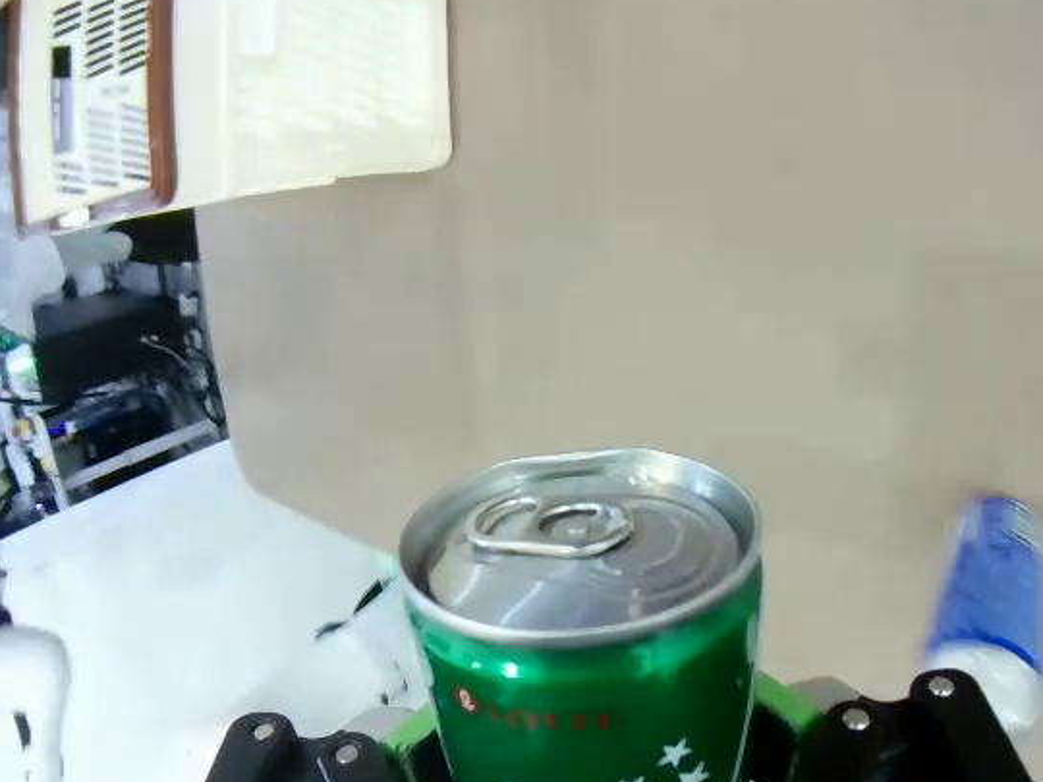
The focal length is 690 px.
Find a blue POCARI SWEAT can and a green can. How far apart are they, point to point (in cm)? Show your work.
Blue POCARI SWEAT can: pixel (991, 618), depth: about 23.0 cm
Green can: pixel (584, 586), depth: about 9.2 cm
Difference in the image plane: about 15.2 cm
Depth difference = 23.0 - 9.2 = 13.8 cm
Total distance = sqrt(difference in the image plane^2 + depth difference^2) = sqrt(15.2^2 + 13.8^2) = 20.5 cm
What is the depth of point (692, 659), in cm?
8.7
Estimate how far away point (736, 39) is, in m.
0.308
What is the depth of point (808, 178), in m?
0.317
